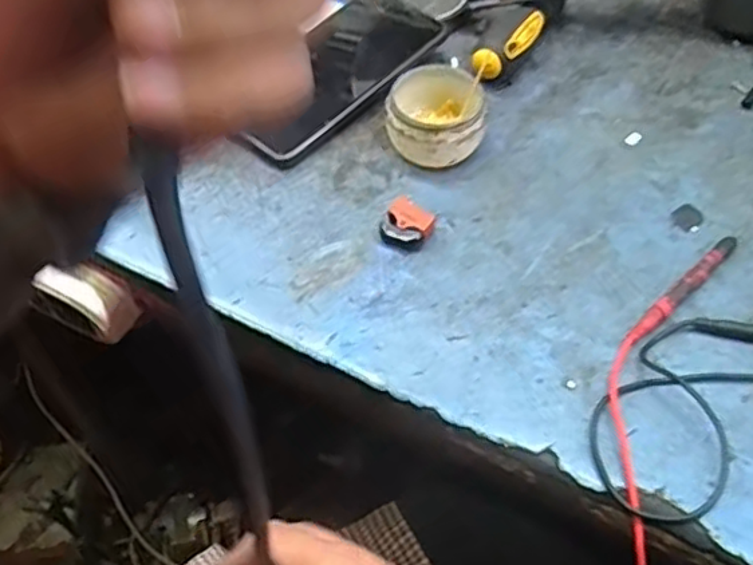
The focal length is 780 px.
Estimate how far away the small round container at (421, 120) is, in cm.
49.9
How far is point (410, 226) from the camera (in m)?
0.449
